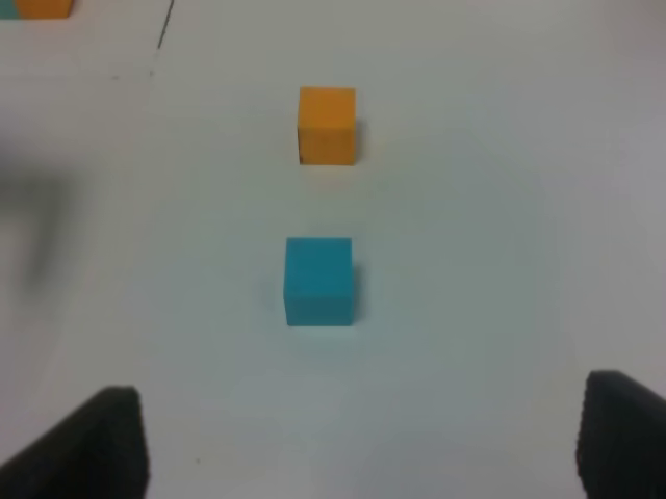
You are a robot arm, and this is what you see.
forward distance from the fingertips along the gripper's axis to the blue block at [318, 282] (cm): 24
